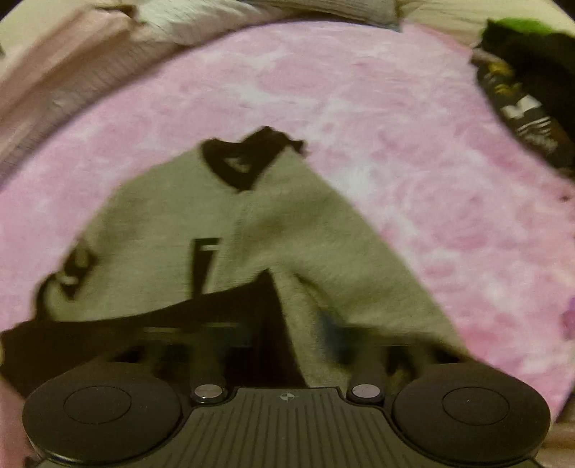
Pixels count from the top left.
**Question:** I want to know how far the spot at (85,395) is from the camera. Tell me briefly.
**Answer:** The depth of the spot at (85,395) is 47 mm.

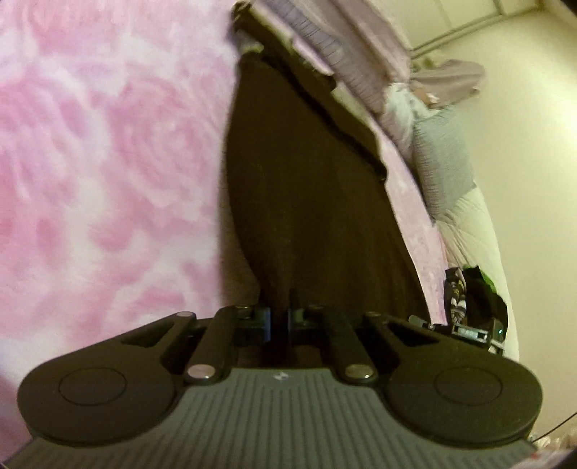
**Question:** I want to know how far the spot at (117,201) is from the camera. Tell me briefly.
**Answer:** The depth of the spot at (117,201) is 113 mm.

